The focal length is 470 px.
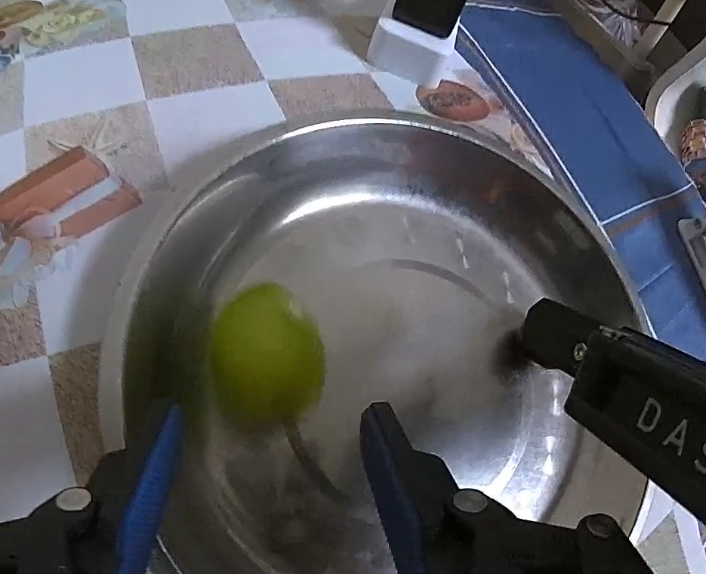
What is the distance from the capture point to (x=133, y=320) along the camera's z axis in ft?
0.439

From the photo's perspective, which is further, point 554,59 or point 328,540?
point 554,59

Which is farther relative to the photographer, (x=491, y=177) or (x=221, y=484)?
(x=491, y=177)

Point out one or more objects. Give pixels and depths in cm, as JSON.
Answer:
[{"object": "bench", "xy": [77, 90], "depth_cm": 19.9}, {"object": "steel bowl", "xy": [417, 134], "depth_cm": 20.6}]

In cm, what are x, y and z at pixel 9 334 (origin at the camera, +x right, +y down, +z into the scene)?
(-13.3, 1.9, 14.4)

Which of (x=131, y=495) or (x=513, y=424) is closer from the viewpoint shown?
(x=131, y=495)

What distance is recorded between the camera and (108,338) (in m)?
0.127

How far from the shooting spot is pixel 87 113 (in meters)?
0.195

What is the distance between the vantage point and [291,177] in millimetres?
189

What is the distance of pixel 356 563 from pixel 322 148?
0.166 metres

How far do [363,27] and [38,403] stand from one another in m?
0.293

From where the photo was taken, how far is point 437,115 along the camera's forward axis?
260 millimetres

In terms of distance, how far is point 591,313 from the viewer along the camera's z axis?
0.696 feet

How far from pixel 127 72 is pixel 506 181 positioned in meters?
0.207

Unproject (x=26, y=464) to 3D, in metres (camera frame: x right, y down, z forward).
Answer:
(-0.115, 0.066, 0.128)

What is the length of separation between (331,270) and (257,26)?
0.175 meters

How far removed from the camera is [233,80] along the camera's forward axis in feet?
0.752

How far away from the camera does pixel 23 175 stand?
0.171 metres
